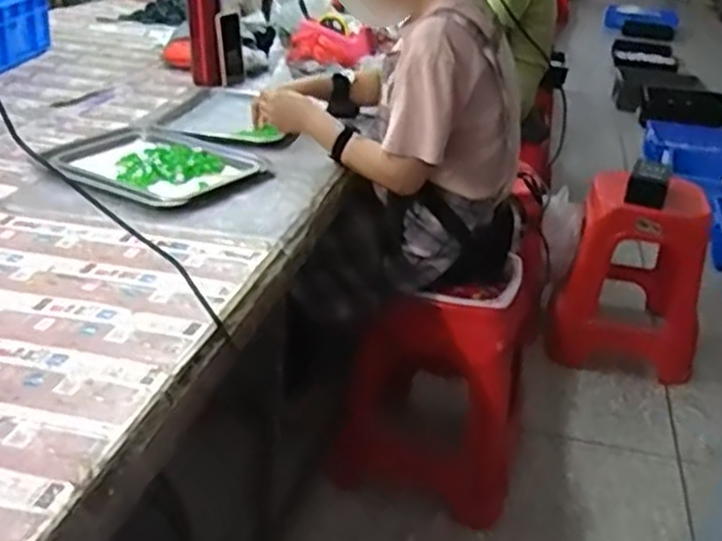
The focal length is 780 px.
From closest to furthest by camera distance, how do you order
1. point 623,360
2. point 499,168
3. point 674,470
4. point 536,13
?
1. point 499,168
2. point 674,470
3. point 623,360
4. point 536,13

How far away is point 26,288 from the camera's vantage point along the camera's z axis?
37.75 inches

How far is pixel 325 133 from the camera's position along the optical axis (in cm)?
143.7

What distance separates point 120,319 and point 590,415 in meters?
1.335

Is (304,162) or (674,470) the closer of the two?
(304,162)

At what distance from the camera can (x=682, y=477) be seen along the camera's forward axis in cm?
167.8

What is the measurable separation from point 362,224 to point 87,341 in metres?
0.650

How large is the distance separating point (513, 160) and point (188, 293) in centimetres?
68.1

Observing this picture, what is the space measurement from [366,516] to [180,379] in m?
0.831

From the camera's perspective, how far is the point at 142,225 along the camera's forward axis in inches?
45.33

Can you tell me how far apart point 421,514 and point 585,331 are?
0.758 metres

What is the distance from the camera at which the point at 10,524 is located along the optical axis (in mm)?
621

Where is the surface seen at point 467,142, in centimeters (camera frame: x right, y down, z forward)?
(18.1, -21.9, 131.6)

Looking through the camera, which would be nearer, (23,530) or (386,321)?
(23,530)

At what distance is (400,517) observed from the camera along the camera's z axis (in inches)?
60.59

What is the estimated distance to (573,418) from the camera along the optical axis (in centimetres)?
189.2

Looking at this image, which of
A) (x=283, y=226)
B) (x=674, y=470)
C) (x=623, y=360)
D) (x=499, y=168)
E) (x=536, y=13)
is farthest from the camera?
(x=536, y=13)

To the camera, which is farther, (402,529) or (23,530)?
(402,529)

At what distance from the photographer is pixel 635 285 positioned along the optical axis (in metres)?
2.302

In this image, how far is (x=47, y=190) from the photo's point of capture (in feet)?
4.050

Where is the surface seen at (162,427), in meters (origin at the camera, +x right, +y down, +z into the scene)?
(-0.196, 0.155, 0.771)

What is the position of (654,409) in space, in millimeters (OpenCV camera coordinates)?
(727, 345, 1898)

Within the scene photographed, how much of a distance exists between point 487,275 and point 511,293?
0.191 ft
